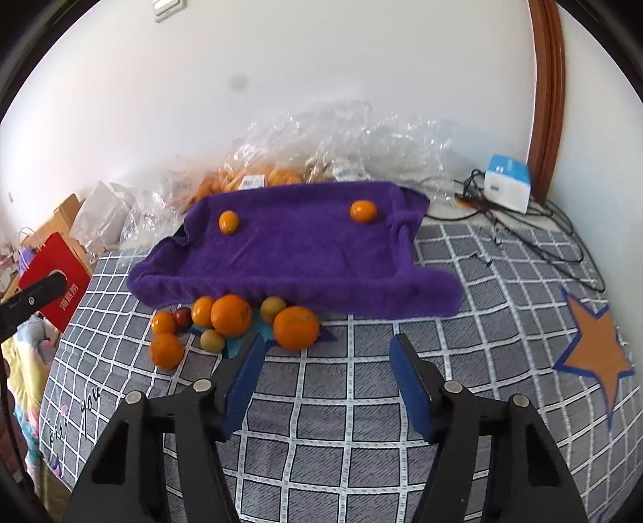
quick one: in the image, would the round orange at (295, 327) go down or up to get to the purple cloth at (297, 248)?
Up

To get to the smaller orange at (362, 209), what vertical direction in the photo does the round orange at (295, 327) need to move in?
Up

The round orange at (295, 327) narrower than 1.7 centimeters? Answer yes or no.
No

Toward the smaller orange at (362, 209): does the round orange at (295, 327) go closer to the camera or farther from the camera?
Farther

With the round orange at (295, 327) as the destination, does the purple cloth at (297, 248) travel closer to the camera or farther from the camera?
Closer

